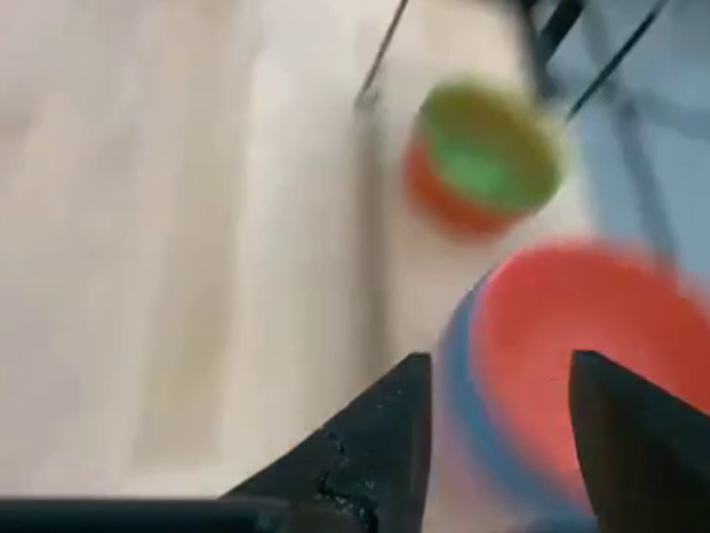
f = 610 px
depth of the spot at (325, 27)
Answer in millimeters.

It's 588 millimeters away.

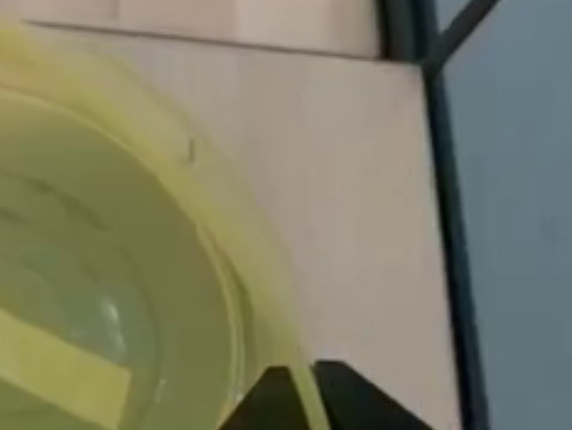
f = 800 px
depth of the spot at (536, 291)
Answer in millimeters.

It's 1334 millimeters away.

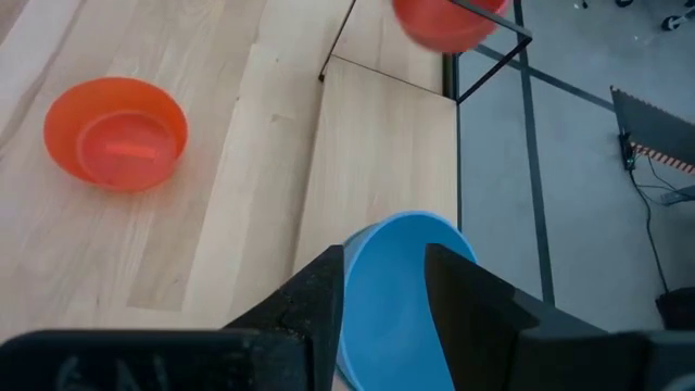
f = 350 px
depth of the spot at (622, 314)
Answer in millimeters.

It's 1727 millimeters away.

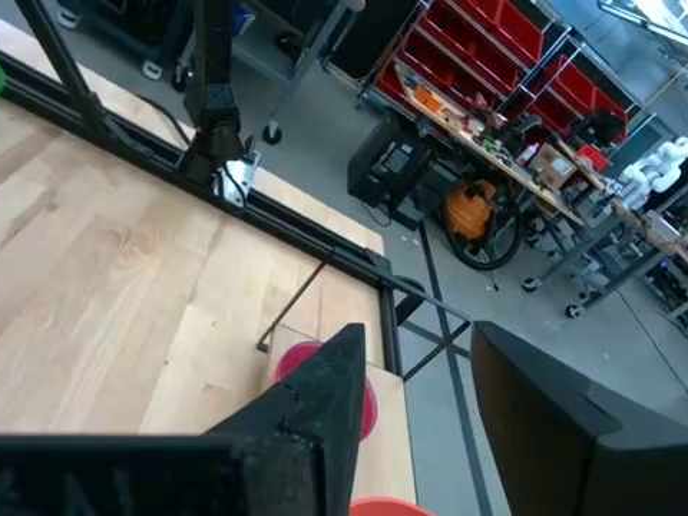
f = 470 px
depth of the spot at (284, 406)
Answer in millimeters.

It's 66 millimeters away.

